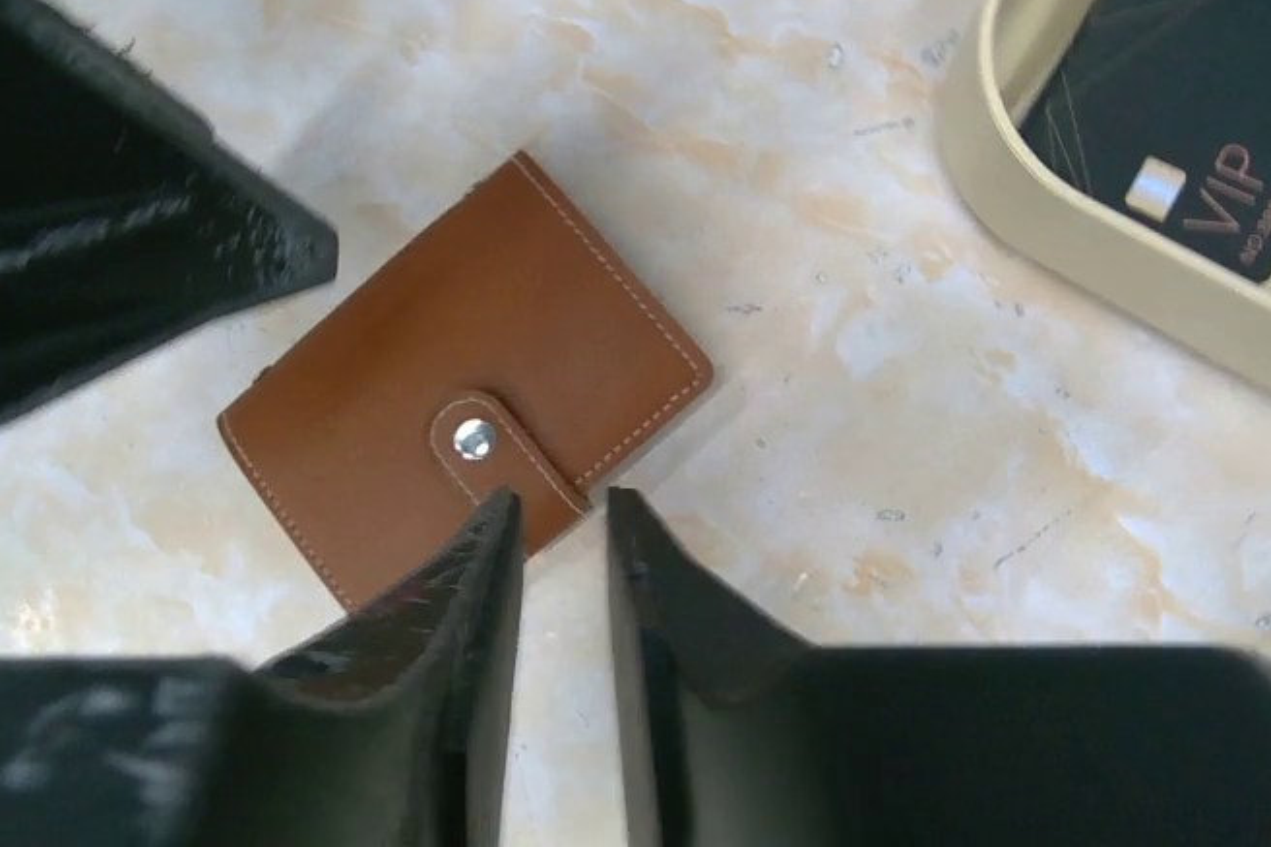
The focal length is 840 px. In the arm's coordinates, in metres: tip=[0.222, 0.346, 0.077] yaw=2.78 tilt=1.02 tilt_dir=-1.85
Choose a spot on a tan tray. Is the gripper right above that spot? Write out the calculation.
Tan tray: at (1105, 266)
Spot straight below the gripper: (605, 505)
Gap right in the image ≈ 0.108 m
Gap up in the image ≈ 0.048 m
Image right, in the arm's axes = (cos(yaw), sin(yaw)) = (cos(2.78), sin(2.78)) = (-0.935, 0.354)
Image up, in the arm's axes = (-sin(yaw), cos(yaw)) = (-0.354, -0.935)
Move = gap right × image right + gap up × image up = 0.108 × (-0.935, 0.354) + 0.048 × (-0.354, -0.935) = (-0.118, -0.007) m
New position = tip + move = (0.222, 0.346) + (-0.118, -0.007) = (0.104, 0.339) m
Distance to move = √((-0.118)² + (-0.007)²) = 0.118 m
Lined up (within 0.02 m)? 0.118 ≥ 0.02, so no
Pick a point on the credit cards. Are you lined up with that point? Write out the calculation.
Credit cards: at (1211, 111)
Spot straight below the gripper: (605, 505)
Gap right in the image ≈ 0.131 m
Gap up in the image ≈ 0.081 m
Image right, in the arm's axes = (cos(yaw), sin(yaw)) = (cos(2.78), sin(2.78)) = (-0.935, 0.354)
Image up, in the arm's axes = (-sin(yaw), cos(yaw)) = (-0.354, -0.935)
Move = gap right × image right + gap up × image up = 0.131 × (-0.935, 0.354) + 0.081 × (-0.354, -0.935) = (-0.151, -0.029) m
New position = tip + move = (0.222, 0.346) + (-0.151, -0.029) = (0.071, 0.317) m
Distance to move = √((-0.151)² + (-0.029)²) = 0.154 m
Lined up (within 0.02 m)? 0.154 ≥ 0.02, so no
